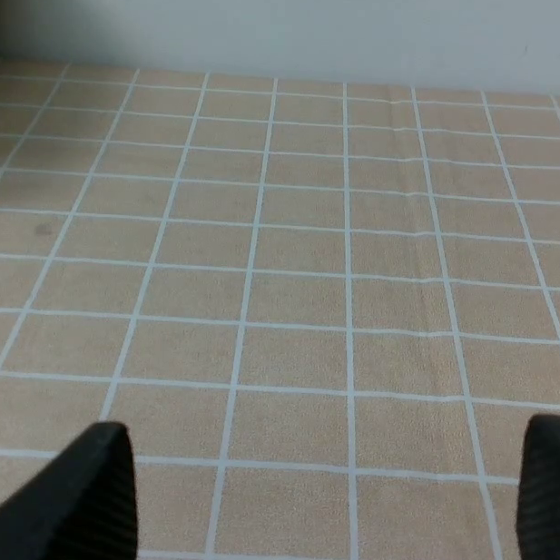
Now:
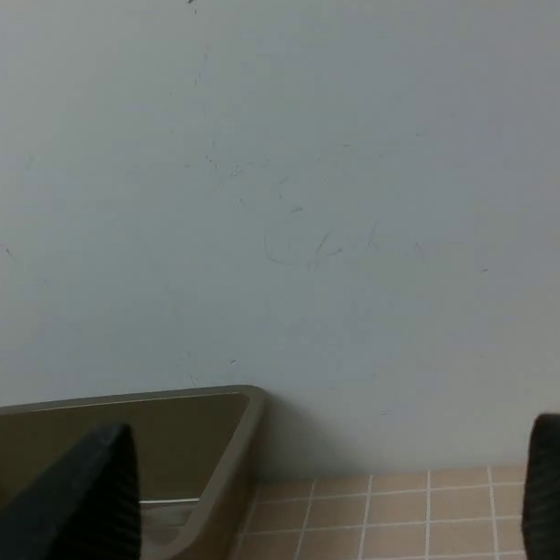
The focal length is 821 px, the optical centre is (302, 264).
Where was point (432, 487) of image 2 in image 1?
[208, 88]
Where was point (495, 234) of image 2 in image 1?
out of view
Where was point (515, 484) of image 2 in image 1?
[302, 95]
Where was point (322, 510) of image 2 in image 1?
[72, 91]
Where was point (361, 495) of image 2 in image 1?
[123, 83]
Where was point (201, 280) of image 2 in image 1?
out of view
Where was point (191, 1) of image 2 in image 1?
out of view
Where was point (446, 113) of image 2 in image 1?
out of view
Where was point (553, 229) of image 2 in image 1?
out of view
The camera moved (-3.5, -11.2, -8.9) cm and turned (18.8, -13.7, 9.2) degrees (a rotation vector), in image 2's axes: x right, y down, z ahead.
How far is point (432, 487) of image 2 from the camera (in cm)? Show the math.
Same point in image 1: (208, 88)
Lens distortion: small
Corrected for the turn = (208, 88) rotated by (-18.8, 13.7, -9.2) degrees = (401, 362)
Parallax in y = 362 - 487 = -125 px
Pixels from centre = 362 - 264 = 98 px
Depth = (focal length * move down - pixels from centre * move ahead) / parallax = (821 * (-11.2) - 98 * (-8.9)) / (-125) = (-9195.2 - (-872.2)) / (-125) = -8323 / (-125) = 66.6 cm
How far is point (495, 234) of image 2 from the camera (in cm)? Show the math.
Same point in image 1: out of view, so can't triangulate
Depth by eye ~ 61.2 cm
